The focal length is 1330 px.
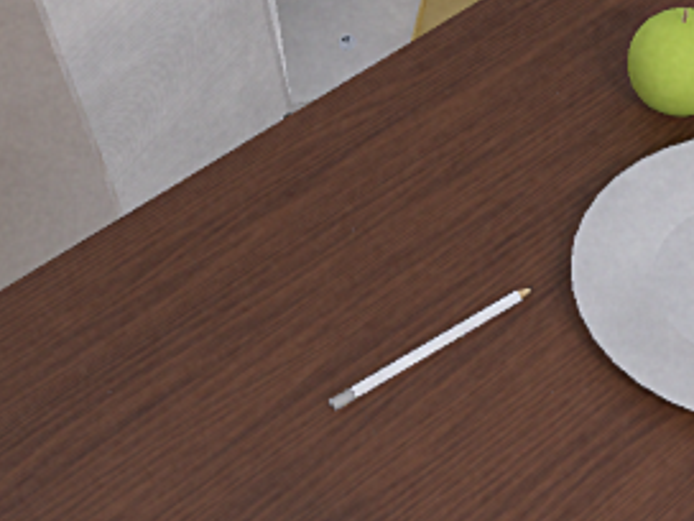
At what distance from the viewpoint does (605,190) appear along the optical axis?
32.52 inches

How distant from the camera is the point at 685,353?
0.74 m

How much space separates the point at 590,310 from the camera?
76.5cm

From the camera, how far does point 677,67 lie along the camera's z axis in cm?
83.6
